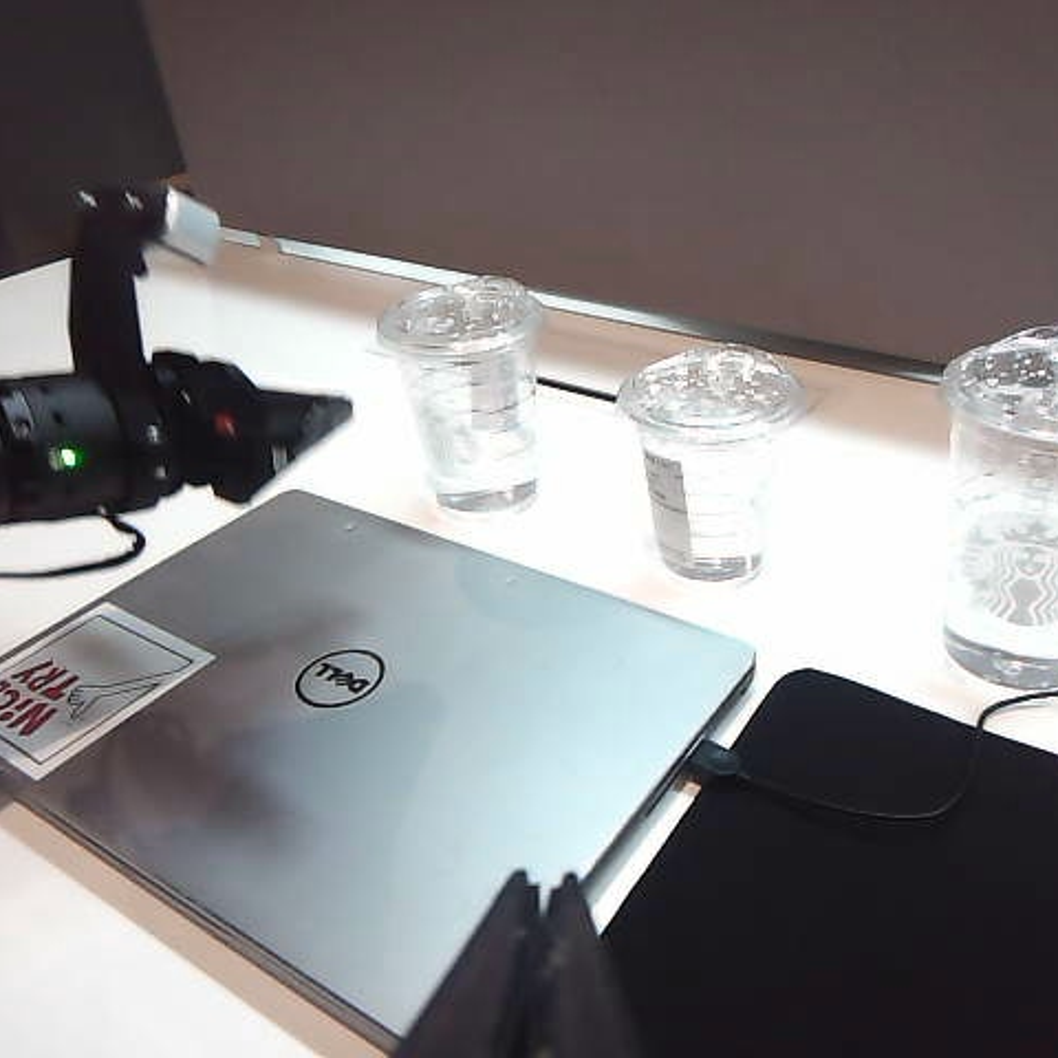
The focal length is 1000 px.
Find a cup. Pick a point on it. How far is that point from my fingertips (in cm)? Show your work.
Where the fingertips would meet: pixel (549, 916), depth ~ 9.6 cm
Cup: pixel (459, 397), depth ~ 56.6 cm
Ahead = object depth - fingertip depth = 56.6 - 9.6 = 47.0 cm
Right of the fingertips ~ -9.5 cm
Down from the fingertips ~ -11.0 cm
Distance = sqrt(ahead**2 + right**2 + down**2) = sqrt(47.0**2 + (-9.5)**2 + (-11.0)**2) = 49.2 cm
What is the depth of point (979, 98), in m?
0.629
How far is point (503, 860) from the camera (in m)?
0.378
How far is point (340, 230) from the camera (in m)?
1.031
